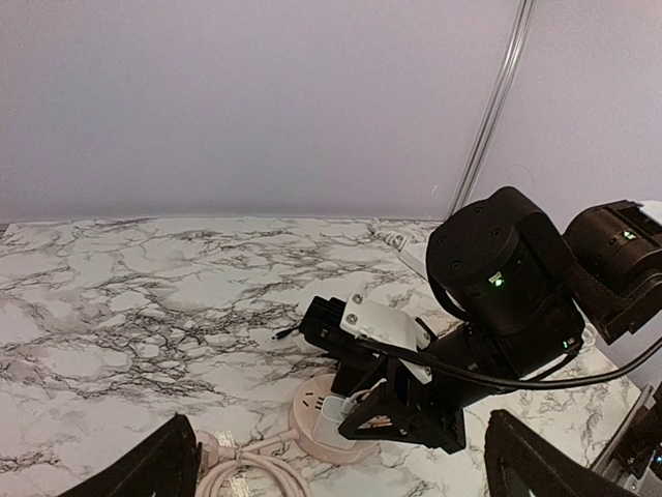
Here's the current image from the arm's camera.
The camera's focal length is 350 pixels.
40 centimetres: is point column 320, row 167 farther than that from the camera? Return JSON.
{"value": true}

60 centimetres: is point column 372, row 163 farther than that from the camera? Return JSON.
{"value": true}

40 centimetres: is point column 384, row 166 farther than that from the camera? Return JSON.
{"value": true}

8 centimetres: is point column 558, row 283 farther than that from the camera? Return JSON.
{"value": true}

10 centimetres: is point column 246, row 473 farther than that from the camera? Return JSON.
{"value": true}

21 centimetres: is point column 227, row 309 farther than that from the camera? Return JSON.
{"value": true}

